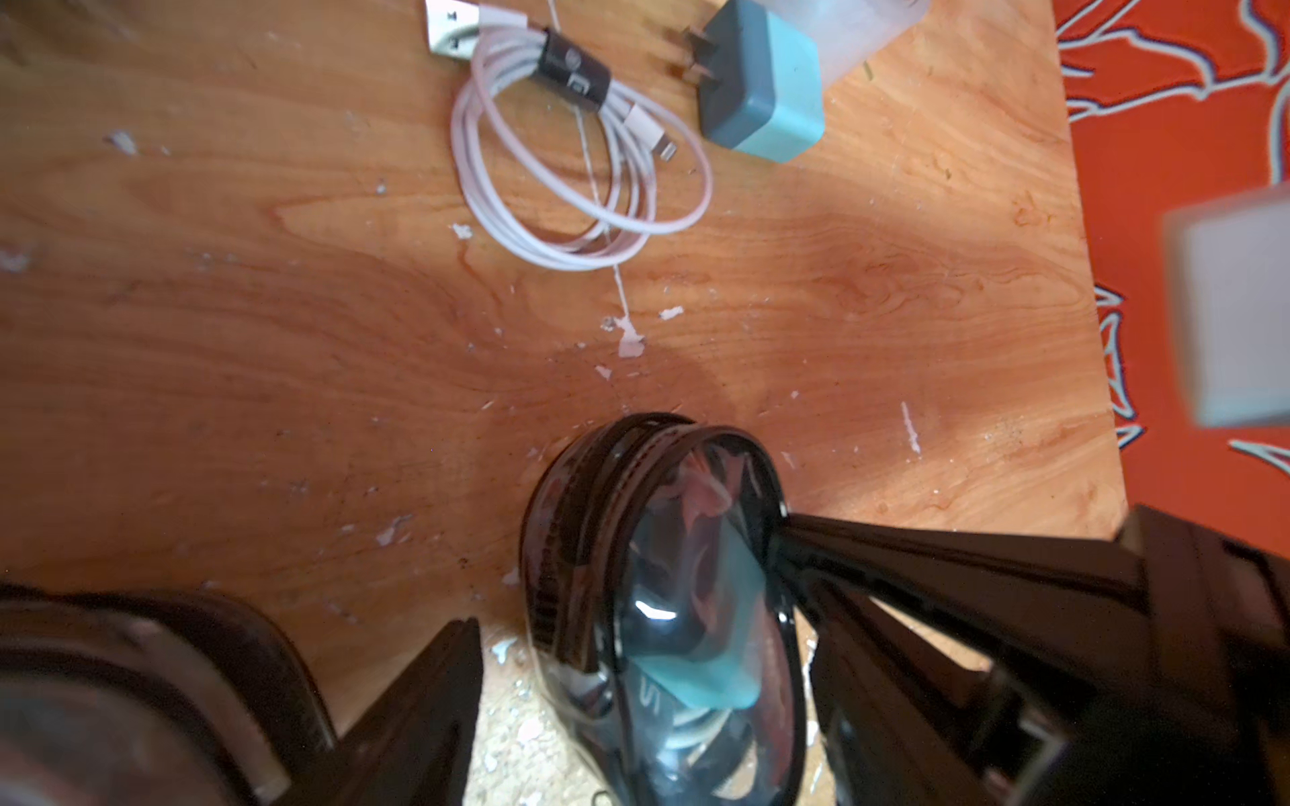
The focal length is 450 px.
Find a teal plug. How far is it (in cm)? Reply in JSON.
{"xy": [760, 83], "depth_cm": 15.9}
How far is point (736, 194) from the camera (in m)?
0.18
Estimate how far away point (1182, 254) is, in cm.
46.4
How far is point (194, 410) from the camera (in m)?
0.09
